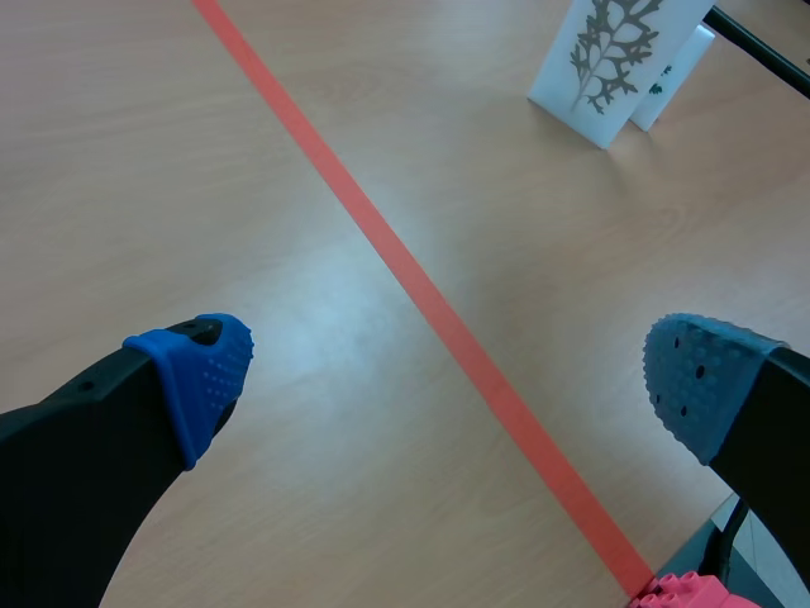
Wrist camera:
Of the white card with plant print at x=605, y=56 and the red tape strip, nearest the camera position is the red tape strip.
